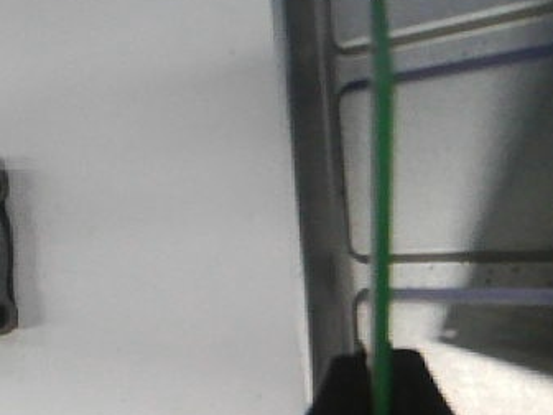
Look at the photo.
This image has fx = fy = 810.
Which sits in front relative to the camera, the surface at x=328, y=190 or the surface at x=7, y=186?
The surface at x=328, y=190.
How far from the camera would you say the surface at x=469, y=104 is? Round it.
6 in.
Find the depth of the surface at x=473, y=386. Round it.
6 in.
how far between the surface at x=473, y=386 and the surface at x=186, y=323
Round it.
3 in.
